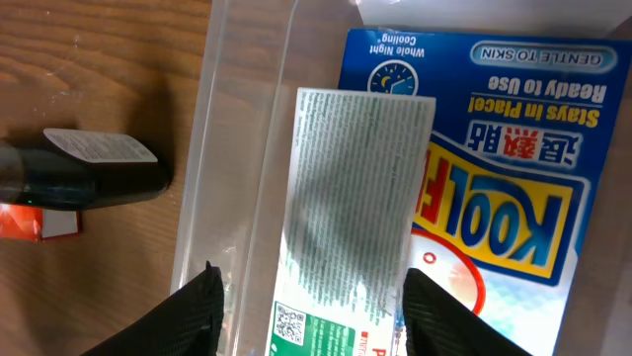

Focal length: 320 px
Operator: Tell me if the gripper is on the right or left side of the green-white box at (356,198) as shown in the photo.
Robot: left
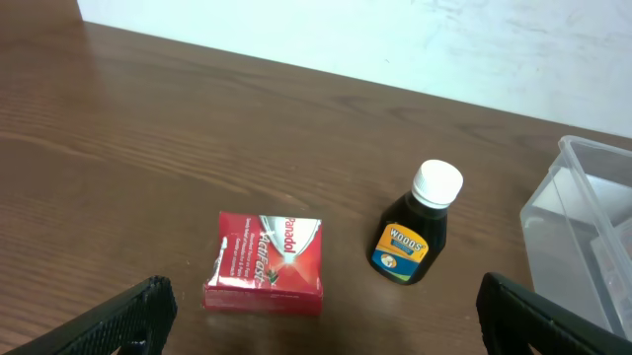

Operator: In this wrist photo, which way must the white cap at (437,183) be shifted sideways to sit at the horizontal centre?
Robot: left
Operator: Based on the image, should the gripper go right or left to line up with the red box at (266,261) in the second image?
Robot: left
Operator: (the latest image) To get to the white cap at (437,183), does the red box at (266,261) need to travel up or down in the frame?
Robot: up
